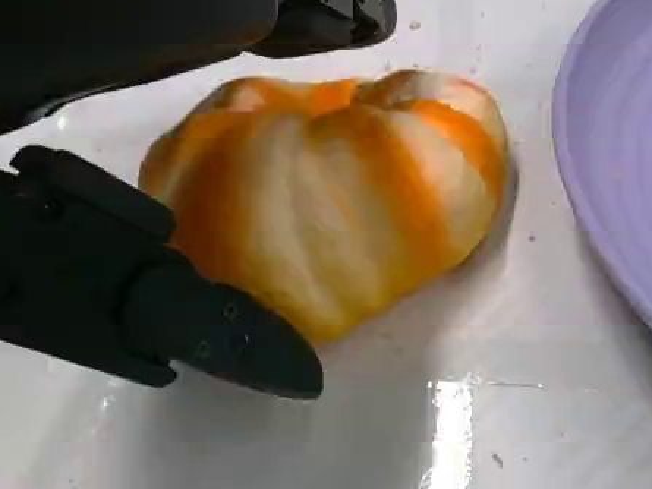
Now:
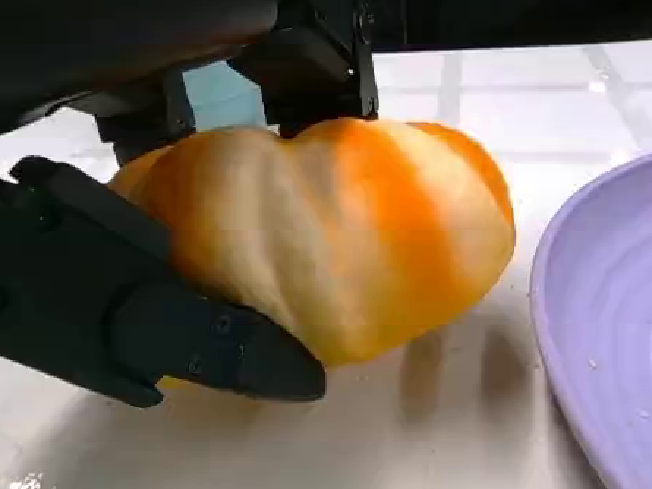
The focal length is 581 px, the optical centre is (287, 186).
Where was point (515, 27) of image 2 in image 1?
out of view
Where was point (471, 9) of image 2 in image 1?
out of view
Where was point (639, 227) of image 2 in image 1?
out of view
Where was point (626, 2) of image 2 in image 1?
out of view
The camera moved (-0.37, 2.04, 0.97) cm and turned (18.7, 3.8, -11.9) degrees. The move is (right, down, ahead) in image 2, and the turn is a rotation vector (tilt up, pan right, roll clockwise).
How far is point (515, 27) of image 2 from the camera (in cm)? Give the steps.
Same point in image 1: out of view, so can't triangulate
Depth ~ 62.6 cm
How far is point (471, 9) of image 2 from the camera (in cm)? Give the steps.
Same point in image 1: out of view, so can't triangulate
Depth ~ 62.9 cm
